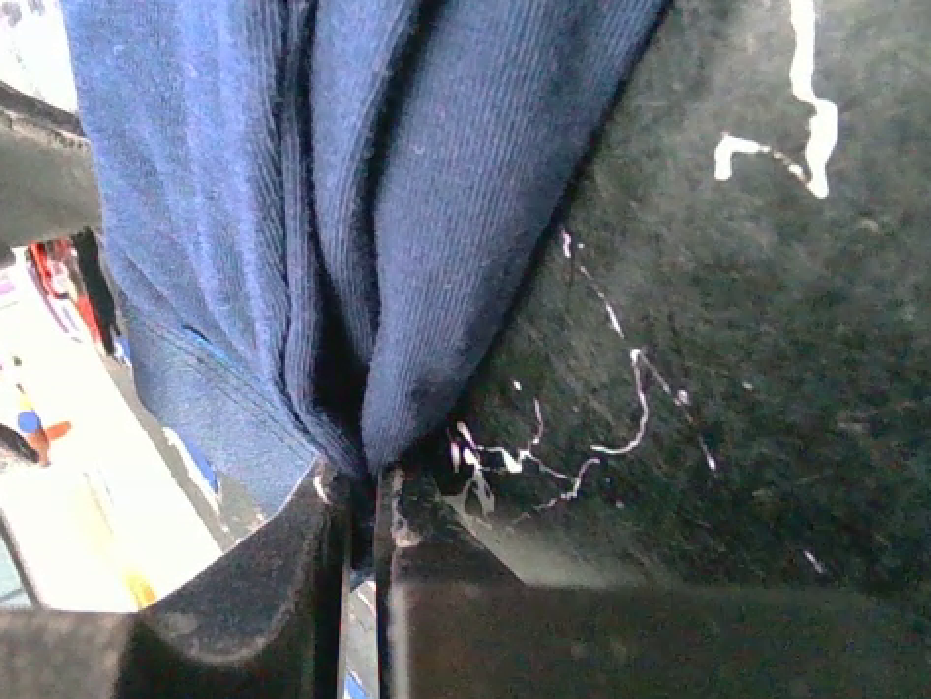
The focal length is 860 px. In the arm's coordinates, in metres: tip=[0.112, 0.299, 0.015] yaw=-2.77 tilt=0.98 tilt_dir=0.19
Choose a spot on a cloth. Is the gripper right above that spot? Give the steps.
Cloth: at (359, 44)
Going straight down, the gripper lands at: (403, 446)
Error right in the picture ≈ 0.010 m (measured in the arm's xy plane; from this camera angle, the point appears left of the landing spot)
Error up in the picture ≈ 0.078 m
Picture right, in the arm's axes = (cos(yaw), sin(yaw)) = (cos(-2.77), sin(-2.77)) = (-0.932, -0.363)
Picture up, in the arm's axes = (-sin(yaw), cos(yaw)) = (0.363, -0.932)
Move = error right · picture right + error up · picture up = 0.010 · (-0.932, -0.363) + 0.078 · (0.363, -0.932) = (0.019, -0.076) m
Target = tip + move = (0.112, 0.299) + (0.019, -0.076) = (0.131, 0.223) m
Length of the move = √(0.019² + (-0.076)²) = 0.078 m
Lined up (within 0.02 m)? 0.078 ≥ 0.02, so no
